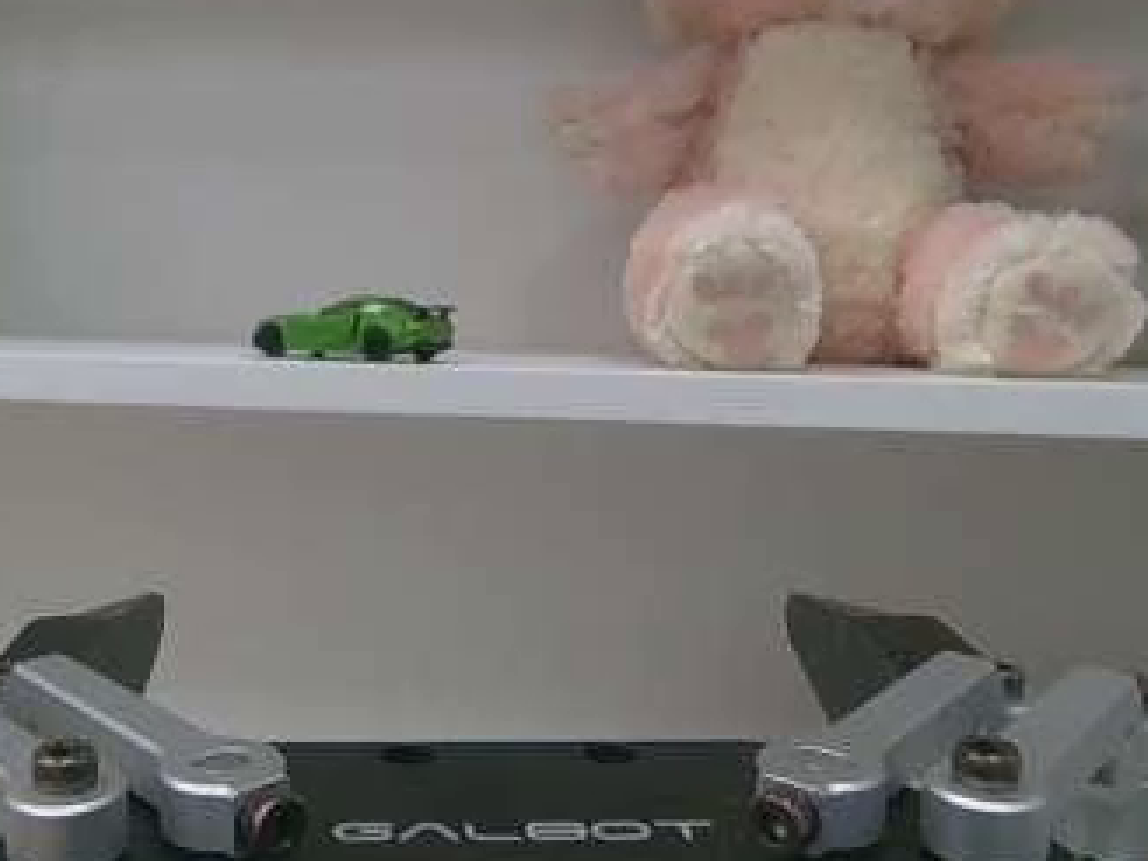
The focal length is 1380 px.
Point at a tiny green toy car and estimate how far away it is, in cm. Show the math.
Position in the image: (351, 330)
Endpoints: (253, 329), (453, 329)
Span in pixels = 453 - 253 = 200 px
Real span ≈ 7.9 cm
Depth = focal length * real span / span in pixels = 1380 * 7.9 / 200 = 54.5 cm
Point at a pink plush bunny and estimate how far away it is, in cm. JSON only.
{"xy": [838, 92], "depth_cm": 58.2}
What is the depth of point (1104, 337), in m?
0.496
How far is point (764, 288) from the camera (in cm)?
50.1
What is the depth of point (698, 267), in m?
0.500
